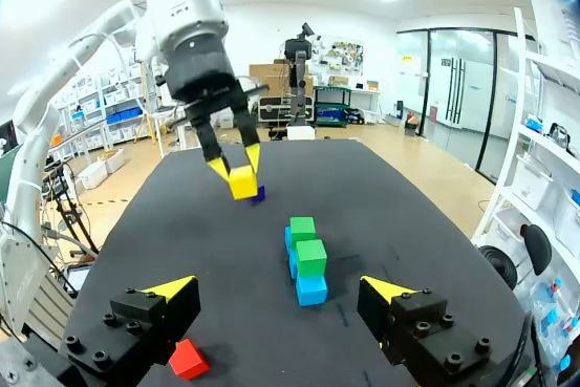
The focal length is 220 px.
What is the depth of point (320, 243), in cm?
24.4
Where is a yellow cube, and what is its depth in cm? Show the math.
Pixel: (241, 177)
Edges: (238, 167), (246, 197)
Span in pixels = √((246 - 238)² + (197 - 167)²) = 31 px
Physical span ≈ 4.0 cm
Depth = focal length · physical span / span in pixels = 220 · 4.0 / 31 = 28.4 cm
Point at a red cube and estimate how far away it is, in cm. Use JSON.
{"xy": [188, 362], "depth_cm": 14.7}
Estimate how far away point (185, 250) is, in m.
0.31
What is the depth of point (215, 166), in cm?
26.6
